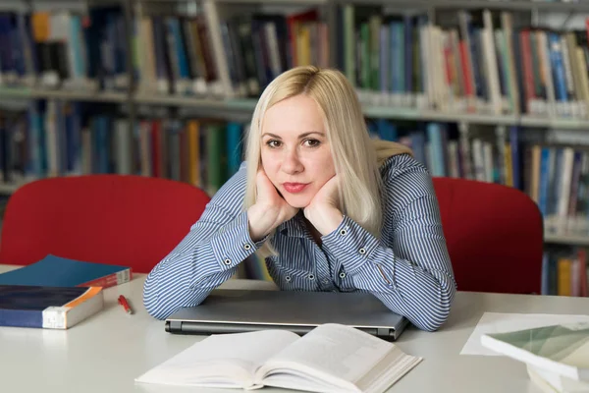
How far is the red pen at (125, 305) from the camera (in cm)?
259.7
